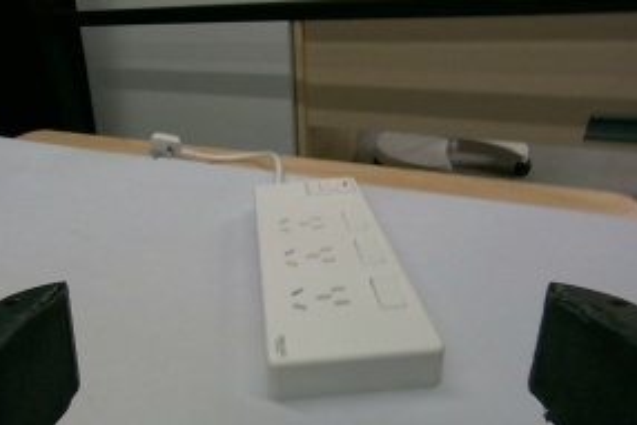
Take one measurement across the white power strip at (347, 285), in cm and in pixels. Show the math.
Physical size ≈ 8.3 cm
Edge pixels: (264, 292), (408, 280)
Apparent size = sqrt((408 - 264)^2 + (292 - 280)^2) = 144 px
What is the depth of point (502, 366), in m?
0.249
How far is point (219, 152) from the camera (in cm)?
60.9
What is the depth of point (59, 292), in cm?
8.8
